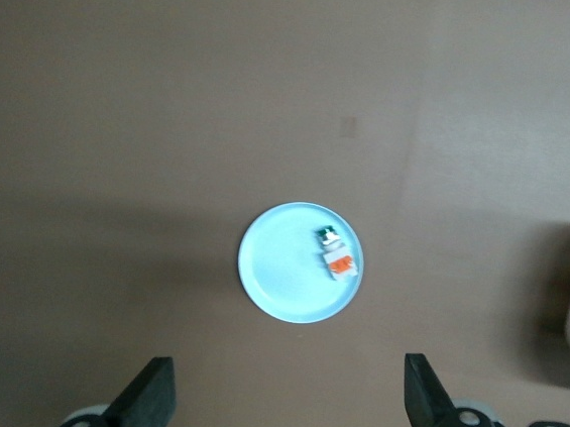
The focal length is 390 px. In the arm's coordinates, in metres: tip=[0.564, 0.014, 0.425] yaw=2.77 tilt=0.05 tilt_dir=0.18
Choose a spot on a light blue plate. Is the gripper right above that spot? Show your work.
Light blue plate: at (287, 280)
Spot straight below the gripper: (322, 224)
Error right in the image ~ -0.055 m
Error up in the image ~ -0.085 m
Image right, in the arm's axes = (cos(yaw), sin(yaw)) = (cos(2.77), sin(2.77)) = (-0.932, 0.363)
Image up, in the arm's axes = (-sin(yaw), cos(yaw)) = (-0.363, -0.932)
Move = error right * image right + error up * image up = -0.055 * (-0.932, 0.363) + (-0.085) * (-0.363, -0.932) = (0.082, 0.059) m
Target = tip + move = (0.564, 0.014) + (0.082, 0.059) = (0.646, 0.073) m
Length of the move = sqrt(0.082**2 + 0.059**2) = 0.101 m
Lined up (within 0.02 m)? 0.101 >= 0.02, so no
